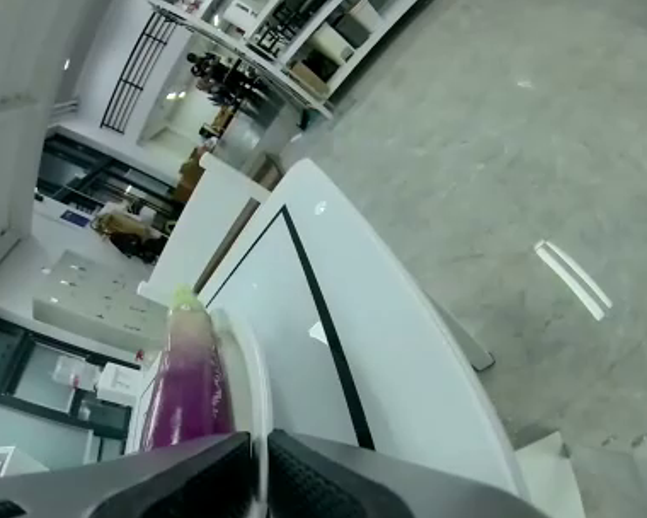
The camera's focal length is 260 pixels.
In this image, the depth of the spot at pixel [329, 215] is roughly 0.19 m.
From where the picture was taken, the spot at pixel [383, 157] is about 1.45 m away.
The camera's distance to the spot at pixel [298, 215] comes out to 0.23 m.
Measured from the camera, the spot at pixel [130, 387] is 1.66 m away.
